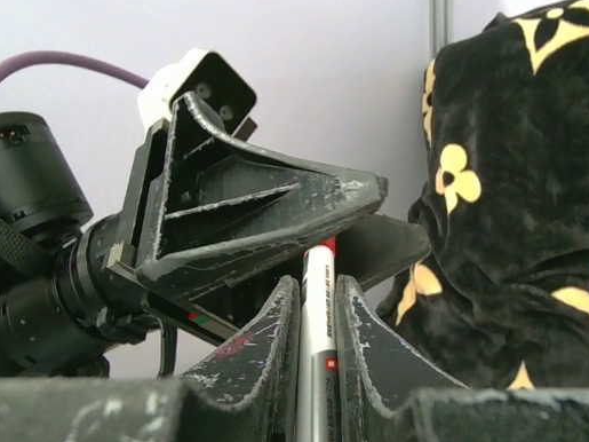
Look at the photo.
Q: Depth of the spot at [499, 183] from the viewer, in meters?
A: Approx. 0.605 m
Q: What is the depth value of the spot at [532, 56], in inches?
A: Approx. 23.6 in
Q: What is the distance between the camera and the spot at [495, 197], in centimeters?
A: Approx. 60.3 cm
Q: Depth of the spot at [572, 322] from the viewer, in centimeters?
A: Approx. 55.2 cm
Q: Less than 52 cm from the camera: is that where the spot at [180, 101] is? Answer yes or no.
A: Yes
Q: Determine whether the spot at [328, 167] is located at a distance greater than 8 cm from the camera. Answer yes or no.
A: Yes
